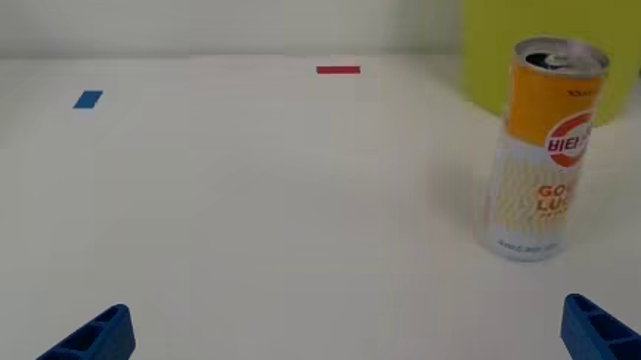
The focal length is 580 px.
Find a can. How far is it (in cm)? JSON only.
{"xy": [547, 124], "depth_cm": 31.6}
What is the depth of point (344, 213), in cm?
41.2
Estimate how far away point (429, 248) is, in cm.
38.1
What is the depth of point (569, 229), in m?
0.401
